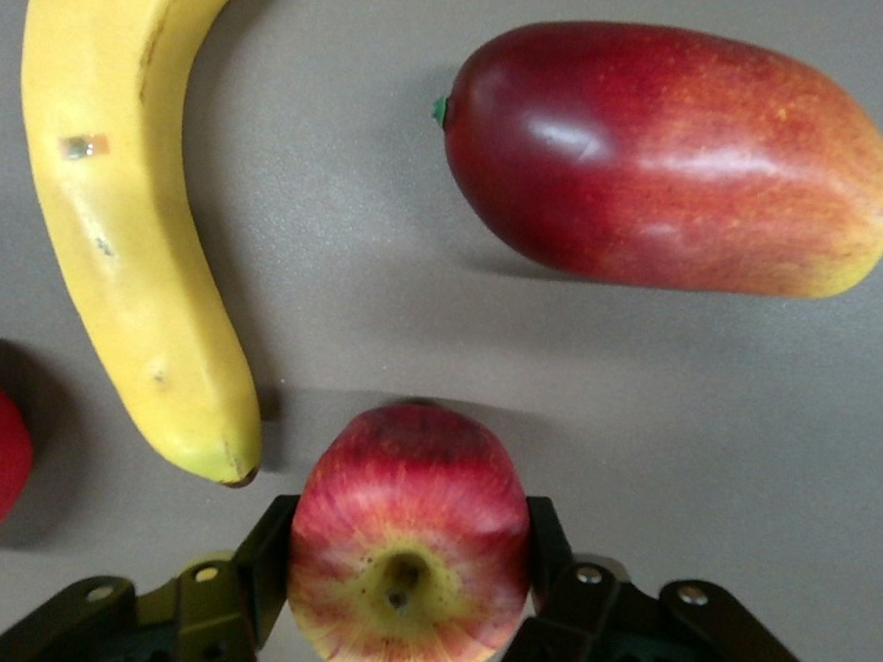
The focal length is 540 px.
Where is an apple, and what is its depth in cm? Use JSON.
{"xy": [411, 523], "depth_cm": 12.6}
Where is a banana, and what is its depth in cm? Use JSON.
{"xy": [105, 62], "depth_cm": 13.8}
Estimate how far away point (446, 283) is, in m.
0.179
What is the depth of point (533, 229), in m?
0.135
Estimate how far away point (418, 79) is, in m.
0.170
